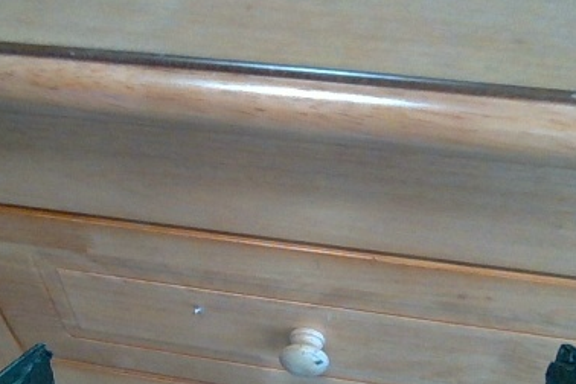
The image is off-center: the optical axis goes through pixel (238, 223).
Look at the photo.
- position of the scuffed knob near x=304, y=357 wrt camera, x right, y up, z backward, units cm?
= (3.2, -6.6, -30.1)
